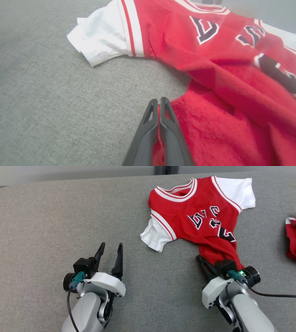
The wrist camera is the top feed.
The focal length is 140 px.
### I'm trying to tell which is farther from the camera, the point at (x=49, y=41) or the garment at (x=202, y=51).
the point at (x=49, y=41)

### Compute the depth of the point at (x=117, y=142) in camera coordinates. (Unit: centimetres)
11.7 centimetres

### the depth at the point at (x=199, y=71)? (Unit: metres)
0.116 metres

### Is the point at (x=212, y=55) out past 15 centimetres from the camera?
no

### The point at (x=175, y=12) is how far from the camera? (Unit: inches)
6.4 inches

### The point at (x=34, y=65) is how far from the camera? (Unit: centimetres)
16.8 centimetres

